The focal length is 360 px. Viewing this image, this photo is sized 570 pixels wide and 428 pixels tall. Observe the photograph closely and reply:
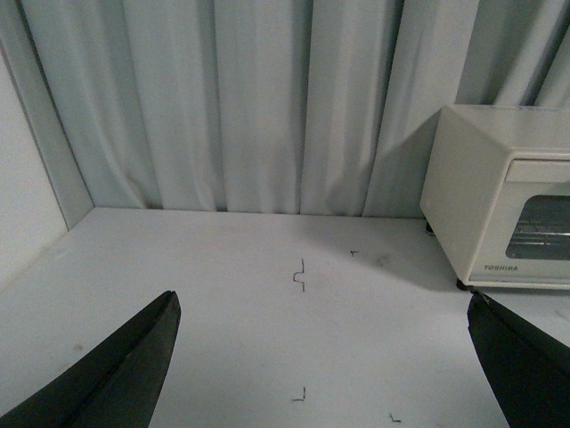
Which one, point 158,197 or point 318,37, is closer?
point 318,37

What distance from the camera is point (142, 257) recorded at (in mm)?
524

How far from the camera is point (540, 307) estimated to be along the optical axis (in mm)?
449

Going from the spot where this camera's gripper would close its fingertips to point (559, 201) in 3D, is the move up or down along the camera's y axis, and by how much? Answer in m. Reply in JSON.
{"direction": "up", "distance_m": 0.042}

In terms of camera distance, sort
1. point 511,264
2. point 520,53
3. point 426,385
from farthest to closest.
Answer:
point 520,53 → point 511,264 → point 426,385

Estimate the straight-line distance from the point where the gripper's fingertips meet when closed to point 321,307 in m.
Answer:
0.361

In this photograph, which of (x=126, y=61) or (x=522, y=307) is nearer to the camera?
(x=522, y=307)

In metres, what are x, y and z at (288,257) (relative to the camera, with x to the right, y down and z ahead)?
(0.005, 0.057, 0.535)

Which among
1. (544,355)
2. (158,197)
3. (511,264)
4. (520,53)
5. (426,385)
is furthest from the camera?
(158,197)

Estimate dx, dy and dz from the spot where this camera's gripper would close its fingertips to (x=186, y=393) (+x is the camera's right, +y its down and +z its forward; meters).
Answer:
(-0.104, 0.148, 0.242)

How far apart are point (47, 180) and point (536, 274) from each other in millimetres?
698

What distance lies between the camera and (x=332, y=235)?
58.3 centimetres

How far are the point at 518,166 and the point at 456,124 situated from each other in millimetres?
132

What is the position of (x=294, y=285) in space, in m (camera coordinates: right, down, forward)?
(0.013, 0.090, 0.482)

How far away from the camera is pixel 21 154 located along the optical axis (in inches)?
19.48

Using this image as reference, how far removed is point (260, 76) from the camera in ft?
1.658

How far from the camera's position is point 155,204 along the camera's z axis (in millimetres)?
645

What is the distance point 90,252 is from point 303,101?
15.39 inches

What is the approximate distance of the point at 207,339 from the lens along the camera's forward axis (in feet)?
1.315

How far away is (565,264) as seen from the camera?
42.6cm

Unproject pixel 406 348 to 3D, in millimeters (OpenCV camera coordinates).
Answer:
(136, 144, 395)

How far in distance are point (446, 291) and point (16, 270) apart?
59.5cm

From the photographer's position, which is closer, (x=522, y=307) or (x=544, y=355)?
(x=544, y=355)

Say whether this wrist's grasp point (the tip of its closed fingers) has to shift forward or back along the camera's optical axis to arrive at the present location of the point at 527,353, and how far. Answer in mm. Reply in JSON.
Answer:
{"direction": "back", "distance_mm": 24}

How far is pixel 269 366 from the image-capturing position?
14.68 inches

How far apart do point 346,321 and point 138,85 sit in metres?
0.438

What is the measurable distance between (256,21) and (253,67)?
5.7 cm
